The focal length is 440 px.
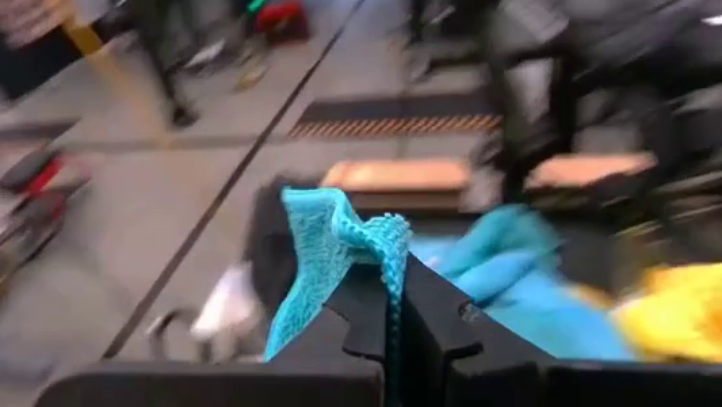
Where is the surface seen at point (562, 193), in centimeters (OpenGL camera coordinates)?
(35.0, 1.8, -77.4)

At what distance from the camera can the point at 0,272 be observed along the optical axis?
214.7 centimetres

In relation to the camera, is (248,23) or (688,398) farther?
(248,23)

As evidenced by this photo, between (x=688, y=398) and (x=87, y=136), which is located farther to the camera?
(x=87, y=136)

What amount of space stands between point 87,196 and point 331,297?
3.165m

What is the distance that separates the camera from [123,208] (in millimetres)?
2533

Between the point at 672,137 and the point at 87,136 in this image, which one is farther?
the point at 87,136

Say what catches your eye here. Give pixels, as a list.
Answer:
- turquoise towel (348, 246)

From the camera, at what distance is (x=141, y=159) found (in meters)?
2.973

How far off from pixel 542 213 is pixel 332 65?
3.178 m

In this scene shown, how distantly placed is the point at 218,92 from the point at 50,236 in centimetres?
177.9

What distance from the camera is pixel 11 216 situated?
233.9 centimetres

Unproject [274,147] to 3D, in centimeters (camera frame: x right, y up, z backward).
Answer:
(-55.7, 35.9, -278.5)

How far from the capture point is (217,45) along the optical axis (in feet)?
13.550

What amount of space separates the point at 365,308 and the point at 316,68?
3.842 meters

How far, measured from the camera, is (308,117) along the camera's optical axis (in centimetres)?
300.9

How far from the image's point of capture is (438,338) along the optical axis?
66mm

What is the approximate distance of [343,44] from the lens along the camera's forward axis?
403.6 cm
